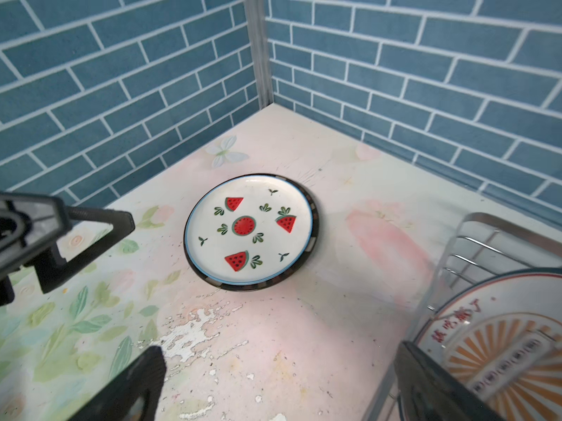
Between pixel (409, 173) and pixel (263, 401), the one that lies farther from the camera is pixel (409, 173).
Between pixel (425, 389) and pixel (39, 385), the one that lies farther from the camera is pixel (39, 385).
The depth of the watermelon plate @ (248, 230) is 40 cm.
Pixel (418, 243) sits 38 cm from the camera.
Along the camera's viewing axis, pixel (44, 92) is 39 cm out.
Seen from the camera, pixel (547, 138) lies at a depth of 35 cm.
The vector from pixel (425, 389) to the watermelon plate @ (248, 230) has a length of 34 cm.
